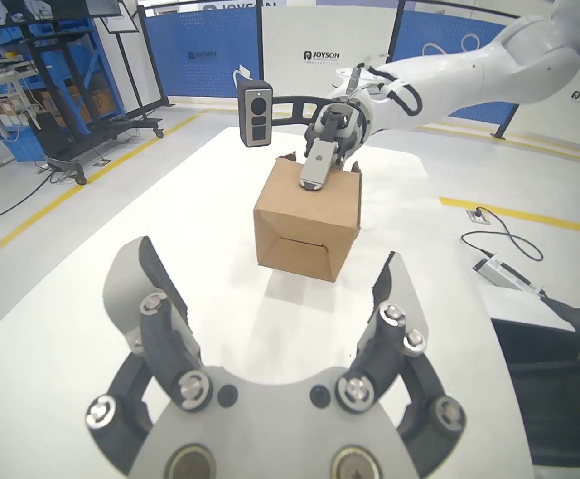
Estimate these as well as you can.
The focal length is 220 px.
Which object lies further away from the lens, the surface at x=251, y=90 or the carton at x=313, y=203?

the surface at x=251, y=90

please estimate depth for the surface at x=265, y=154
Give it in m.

0.565 m

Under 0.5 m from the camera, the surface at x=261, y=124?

yes

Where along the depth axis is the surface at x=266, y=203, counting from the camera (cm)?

17.3 cm

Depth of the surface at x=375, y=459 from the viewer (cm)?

4.6 cm

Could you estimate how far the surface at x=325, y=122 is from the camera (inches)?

7.8 in

